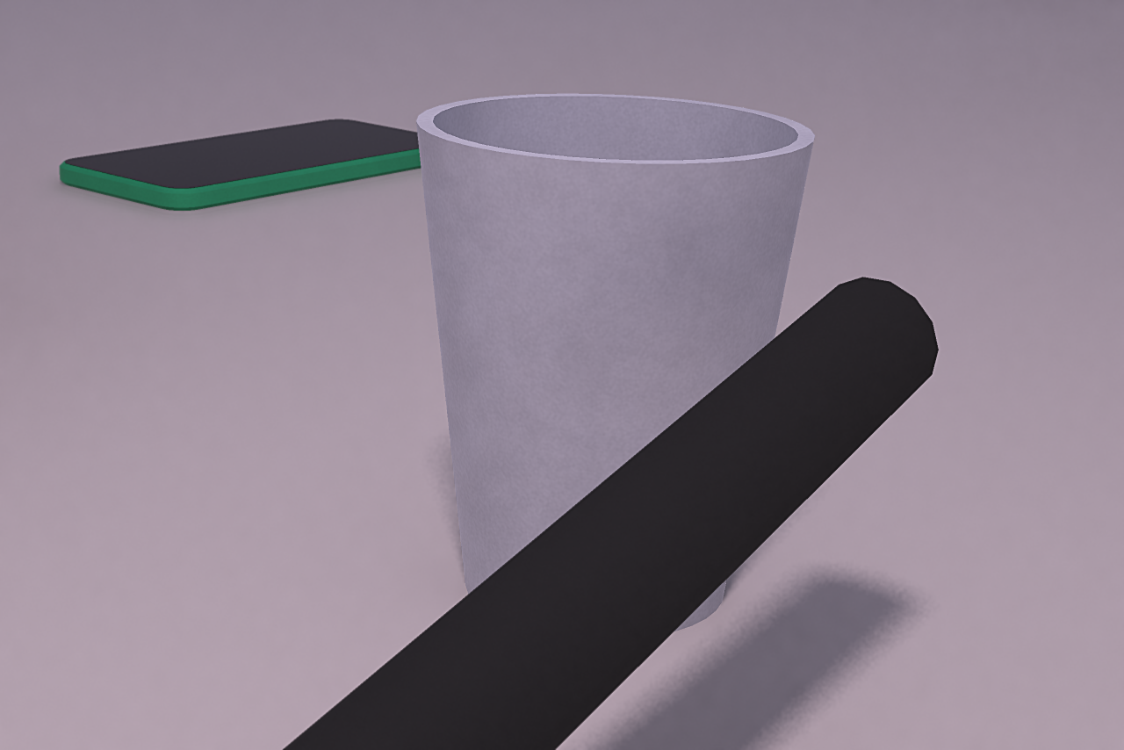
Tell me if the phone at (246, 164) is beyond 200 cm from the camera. No.
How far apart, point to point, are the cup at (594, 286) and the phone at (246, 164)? The distance is about 42.6 cm.
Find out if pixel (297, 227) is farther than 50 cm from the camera Yes.
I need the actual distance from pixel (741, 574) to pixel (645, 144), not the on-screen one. Estimated: 8.9 cm.
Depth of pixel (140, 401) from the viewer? Close to 48.3 cm.
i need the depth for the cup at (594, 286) Roughly 33.1 cm.
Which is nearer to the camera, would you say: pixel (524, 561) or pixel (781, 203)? The nearer one is pixel (524, 561).
